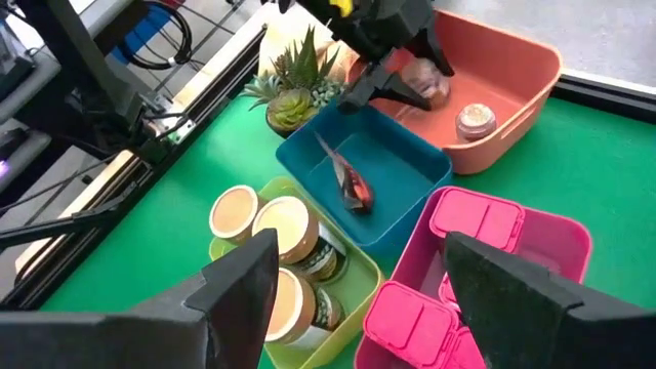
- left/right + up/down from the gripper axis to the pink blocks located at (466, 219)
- Right by 9.8 centimeters and down by 6.4 centimeters.
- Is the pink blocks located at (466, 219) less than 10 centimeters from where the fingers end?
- No.
